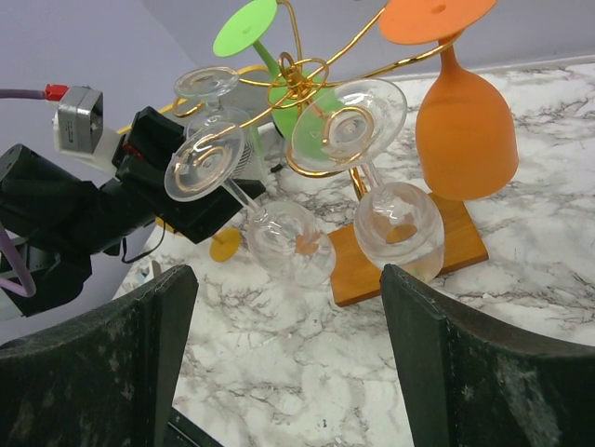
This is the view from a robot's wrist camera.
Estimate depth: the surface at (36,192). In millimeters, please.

321 mm.

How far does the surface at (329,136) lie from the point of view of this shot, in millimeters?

213 mm.

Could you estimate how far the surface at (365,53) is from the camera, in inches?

28.5 in.

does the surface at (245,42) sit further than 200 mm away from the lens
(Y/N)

Y.

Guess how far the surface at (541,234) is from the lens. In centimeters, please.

45.2 cm.

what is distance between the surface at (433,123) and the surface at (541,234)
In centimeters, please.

27.1 cm.

